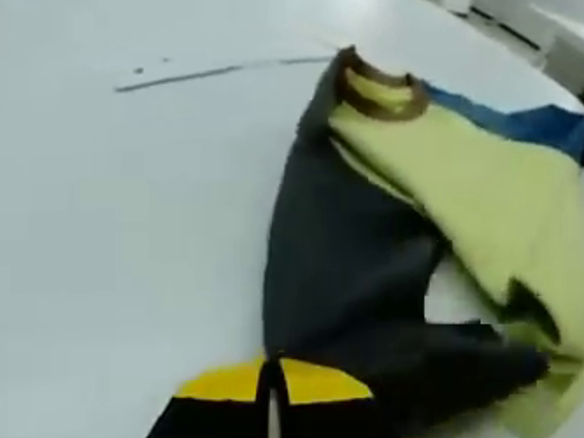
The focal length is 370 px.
Input: Q: distance between the point at x=432, y=384 and the grey sleeve at pixel x=344, y=284?
Output: 0.067 m
Input: I want to know how far the point at x=420, y=284 is from the point at x=544, y=251.
Output: 0.120 m
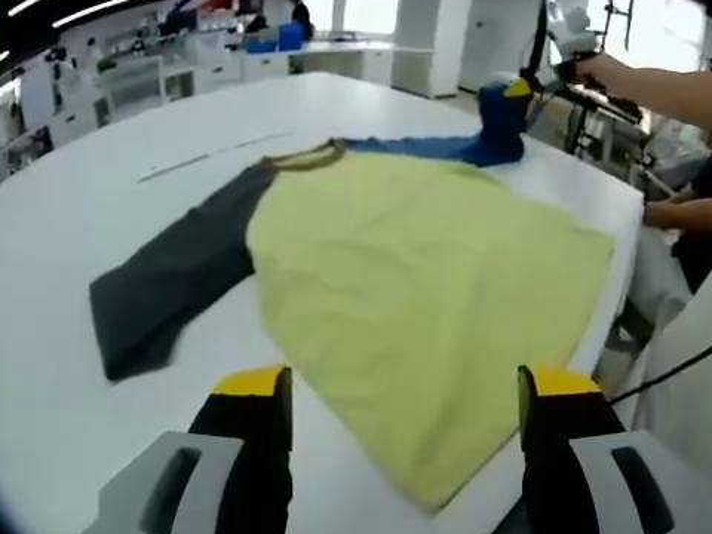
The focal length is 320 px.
Input: Q: distance between the point at x=490, y=364 and the soft pale-yellow cloth garment at pixel x=422, y=295?
Output: 0.079 m
Input: I want to know how far the point at x=313, y=171 is from the point at x=628, y=241.
Output: 0.448 m
